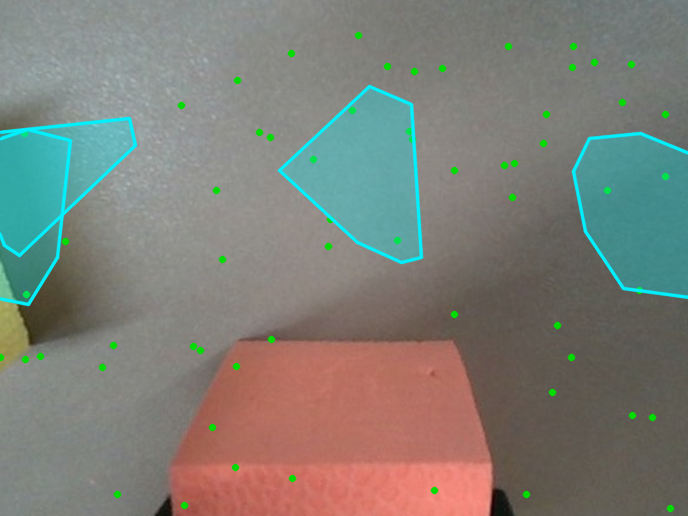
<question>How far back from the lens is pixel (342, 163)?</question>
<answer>170 mm.</answer>
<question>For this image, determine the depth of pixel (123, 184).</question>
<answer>174 mm.</answer>
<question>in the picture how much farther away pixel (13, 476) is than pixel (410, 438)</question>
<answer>65 mm.</answer>
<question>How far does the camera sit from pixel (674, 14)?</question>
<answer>158 mm.</answer>
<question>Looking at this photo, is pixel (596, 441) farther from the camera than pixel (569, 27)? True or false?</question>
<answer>True.</answer>
